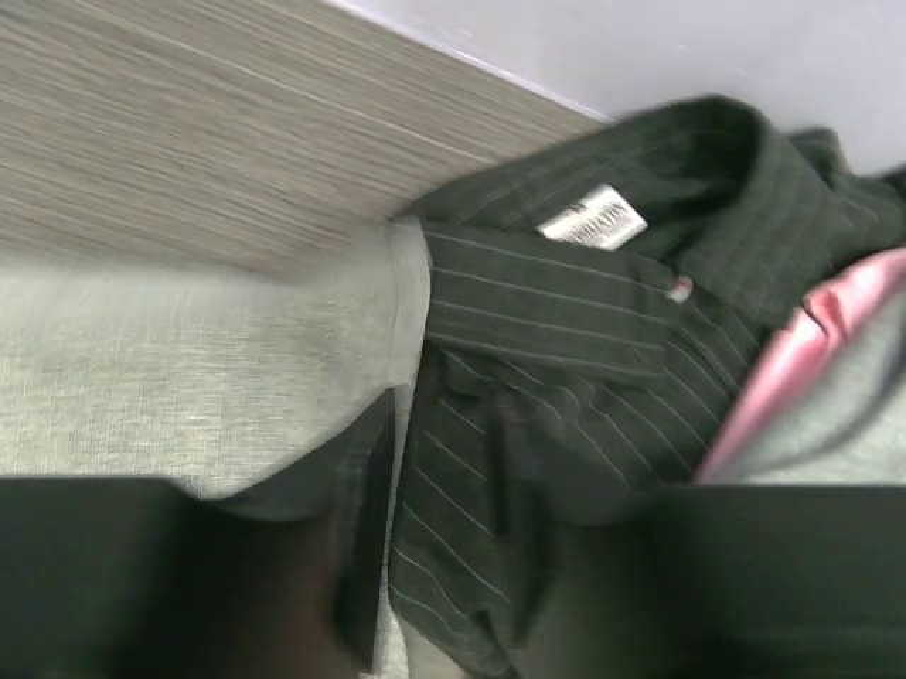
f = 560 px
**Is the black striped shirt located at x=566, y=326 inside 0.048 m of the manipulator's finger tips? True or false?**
false

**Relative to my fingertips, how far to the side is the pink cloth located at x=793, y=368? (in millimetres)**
139 right

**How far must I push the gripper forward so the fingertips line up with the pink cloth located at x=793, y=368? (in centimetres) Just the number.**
5.2

